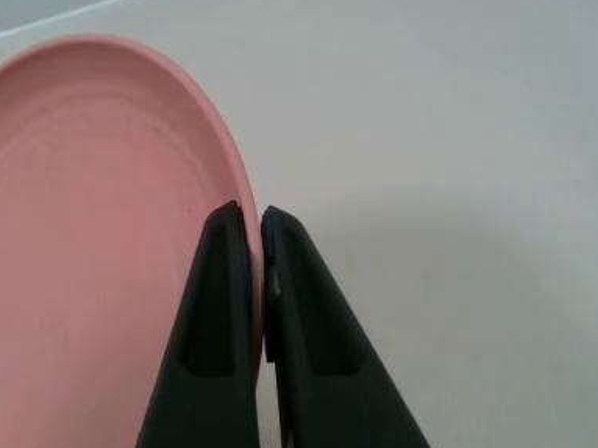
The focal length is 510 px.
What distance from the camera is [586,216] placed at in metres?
0.252

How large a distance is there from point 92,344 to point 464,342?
15.8 cm

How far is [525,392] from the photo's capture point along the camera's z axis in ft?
0.697

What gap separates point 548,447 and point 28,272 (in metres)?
0.195

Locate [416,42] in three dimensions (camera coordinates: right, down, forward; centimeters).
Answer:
(7.6, -12.2, 36.2)

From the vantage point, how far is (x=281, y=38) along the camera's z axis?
414 millimetres

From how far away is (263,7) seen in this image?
17.79 inches

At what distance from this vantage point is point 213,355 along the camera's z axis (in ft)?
0.268

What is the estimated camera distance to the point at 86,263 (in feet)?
0.491

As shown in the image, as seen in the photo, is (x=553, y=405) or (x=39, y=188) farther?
(x=553, y=405)

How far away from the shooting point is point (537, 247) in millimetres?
249

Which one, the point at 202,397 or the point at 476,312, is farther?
the point at 476,312

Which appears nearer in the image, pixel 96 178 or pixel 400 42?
pixel 96 178

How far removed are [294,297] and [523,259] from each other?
0.184 meters

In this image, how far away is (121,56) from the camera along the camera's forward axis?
5.47 inches

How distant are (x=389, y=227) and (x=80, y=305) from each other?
0.568ft

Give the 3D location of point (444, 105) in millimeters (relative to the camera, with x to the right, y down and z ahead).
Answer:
(83, -70, 320)
